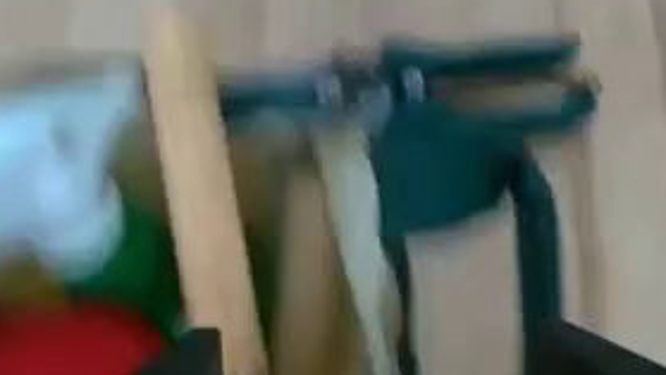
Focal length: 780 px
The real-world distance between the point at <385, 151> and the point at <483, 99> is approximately 0.180 meters.
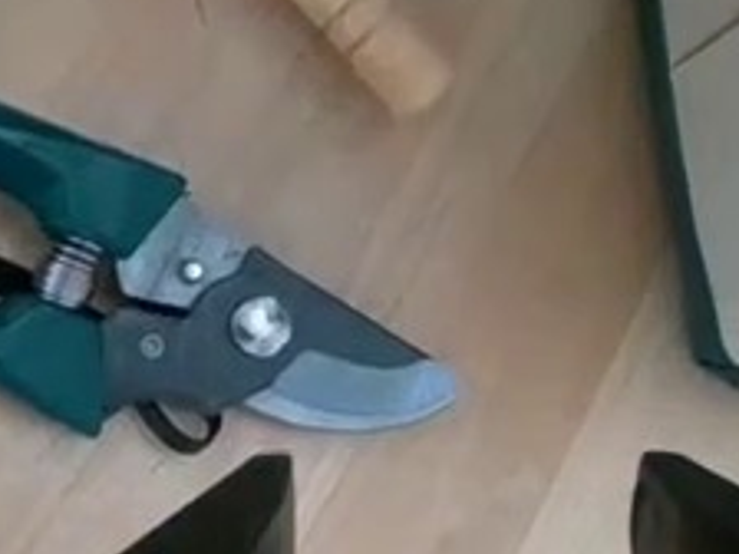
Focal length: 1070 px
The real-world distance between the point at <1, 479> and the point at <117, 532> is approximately 0.024 meters.
